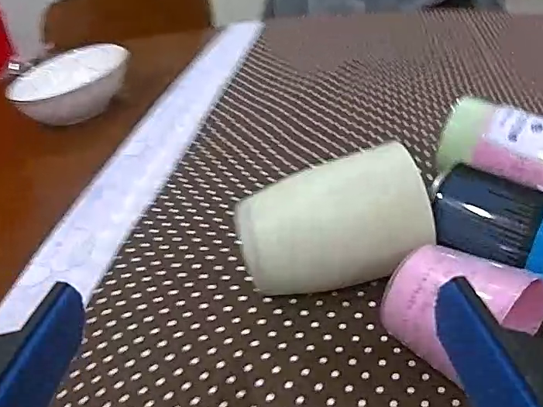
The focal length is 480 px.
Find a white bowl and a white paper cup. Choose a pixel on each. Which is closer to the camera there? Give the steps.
White bowl: at (57, 97), depth ≈ 53.6 cm
White paper cup: at (341, 223), depth ≈ 25.4 cm
Depths: 25.4 < 53.6
Closer: white paper cup
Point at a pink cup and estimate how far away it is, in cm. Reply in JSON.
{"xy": [517, 296], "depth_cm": 18.6}
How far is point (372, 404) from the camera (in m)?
0.22
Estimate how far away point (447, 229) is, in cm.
25.7
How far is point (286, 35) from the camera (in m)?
0.71
